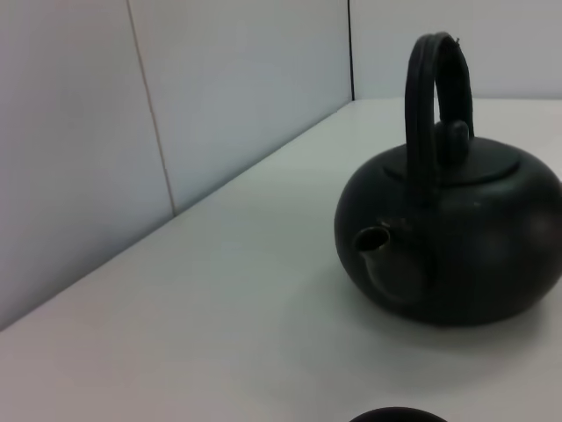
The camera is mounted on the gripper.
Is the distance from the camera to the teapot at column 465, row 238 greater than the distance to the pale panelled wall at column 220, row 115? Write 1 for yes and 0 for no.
0
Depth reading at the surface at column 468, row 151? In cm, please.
30.3 cm.
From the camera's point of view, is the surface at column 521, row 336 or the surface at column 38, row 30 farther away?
The surface at column 38, row 30.
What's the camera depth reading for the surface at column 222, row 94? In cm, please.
55.0 cm.
